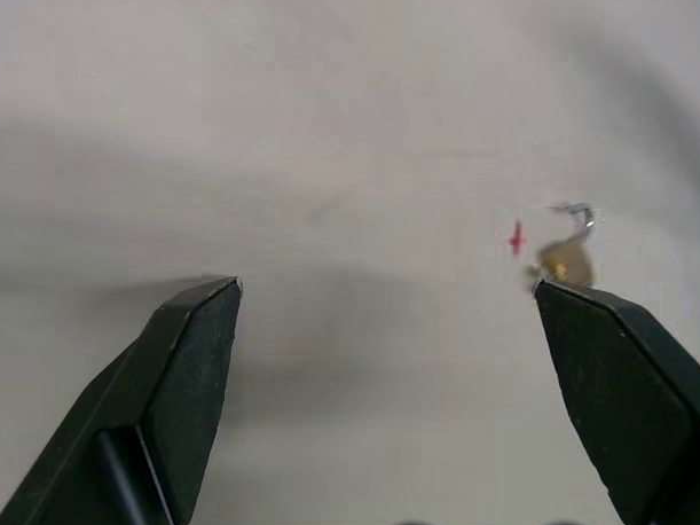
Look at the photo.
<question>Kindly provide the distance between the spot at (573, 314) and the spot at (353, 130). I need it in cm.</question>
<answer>The Euclidean distance from the spot at (573, 314) to the spot at (353, 130) measures 8.6 cm.</answer>
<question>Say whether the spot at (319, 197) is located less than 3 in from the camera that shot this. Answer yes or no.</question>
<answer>no</answer>
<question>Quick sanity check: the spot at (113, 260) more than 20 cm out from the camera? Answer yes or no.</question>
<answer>no</answer>
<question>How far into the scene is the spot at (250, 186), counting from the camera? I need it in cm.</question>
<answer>In this image, the depth of the spot at (250, 186) is roughly 11.7 cm.</answer>
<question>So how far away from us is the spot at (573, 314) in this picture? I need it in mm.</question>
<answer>The spot at (573, 314) lies at roughly 87 mm from the camera.</answer>
